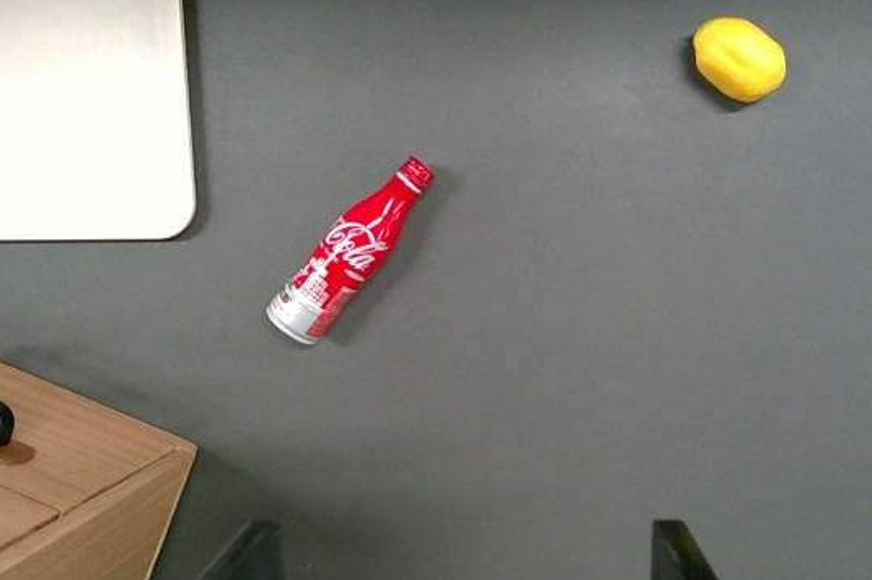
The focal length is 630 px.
- What's the minimum gripper opening that fits around the bottle at (x=359, y=241)?
- 5.0 cm
